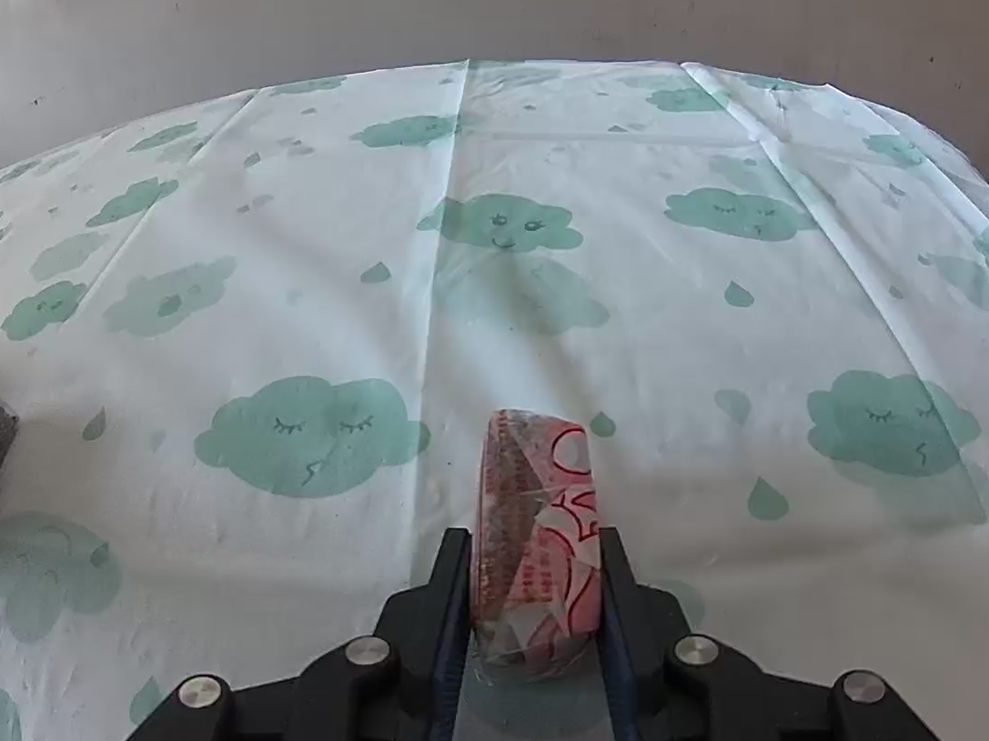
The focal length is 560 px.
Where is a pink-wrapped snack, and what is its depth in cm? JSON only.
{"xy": [538, 545], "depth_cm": 9.9}
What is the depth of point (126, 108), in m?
0.908
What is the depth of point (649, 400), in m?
0.161
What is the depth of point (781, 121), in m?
0.313
